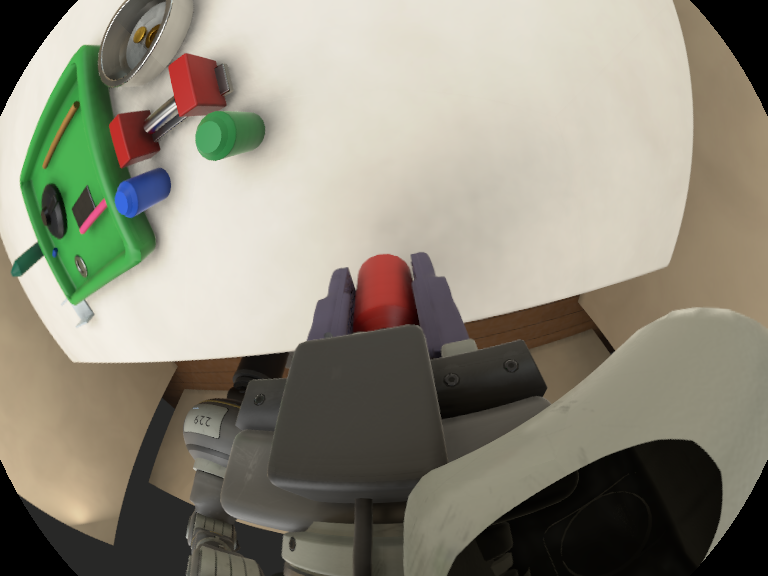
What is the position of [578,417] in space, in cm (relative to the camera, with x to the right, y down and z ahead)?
(1.6, 1.1, 1.5)

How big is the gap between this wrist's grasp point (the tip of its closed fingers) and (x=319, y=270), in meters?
0.11

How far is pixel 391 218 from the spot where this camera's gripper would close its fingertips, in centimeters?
8.0

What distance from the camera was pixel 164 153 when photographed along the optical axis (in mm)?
157

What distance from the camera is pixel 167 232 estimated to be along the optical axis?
0.675 ft

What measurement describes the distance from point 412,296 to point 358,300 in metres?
0.03

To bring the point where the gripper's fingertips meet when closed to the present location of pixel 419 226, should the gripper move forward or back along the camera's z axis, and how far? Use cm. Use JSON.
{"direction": "forward", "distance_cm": 6.3}

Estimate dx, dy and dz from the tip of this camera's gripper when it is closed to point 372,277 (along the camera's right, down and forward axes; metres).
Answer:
(-0.006, 0.000, -0.020)

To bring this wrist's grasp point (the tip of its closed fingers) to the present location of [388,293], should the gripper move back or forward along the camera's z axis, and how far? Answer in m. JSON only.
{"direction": "back", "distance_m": 0.035}

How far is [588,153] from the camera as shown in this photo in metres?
0.17

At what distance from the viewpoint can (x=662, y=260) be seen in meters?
0.24

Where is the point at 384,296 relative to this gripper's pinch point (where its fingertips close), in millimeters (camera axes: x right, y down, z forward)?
(0, 10, -37)

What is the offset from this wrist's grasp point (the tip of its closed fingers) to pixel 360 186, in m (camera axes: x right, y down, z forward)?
(-0.019, -0.079, 0.040)

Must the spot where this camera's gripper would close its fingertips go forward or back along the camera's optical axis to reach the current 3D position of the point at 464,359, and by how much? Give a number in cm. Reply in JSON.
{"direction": "back", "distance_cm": 8.9}

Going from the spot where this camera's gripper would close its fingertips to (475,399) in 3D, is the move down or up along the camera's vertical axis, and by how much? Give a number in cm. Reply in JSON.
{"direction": "down", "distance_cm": 3.5}

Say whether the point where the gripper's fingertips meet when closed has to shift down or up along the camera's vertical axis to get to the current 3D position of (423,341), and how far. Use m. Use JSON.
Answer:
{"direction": "down", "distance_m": 0.017}

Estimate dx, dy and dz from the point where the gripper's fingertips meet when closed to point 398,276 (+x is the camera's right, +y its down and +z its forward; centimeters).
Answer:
(0.8, -0.1, -2.0)

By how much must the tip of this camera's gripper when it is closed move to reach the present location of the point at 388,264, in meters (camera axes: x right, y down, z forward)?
(0.003, -0.008, -0.012)

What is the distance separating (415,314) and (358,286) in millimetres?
41

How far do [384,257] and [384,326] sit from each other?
0.05m
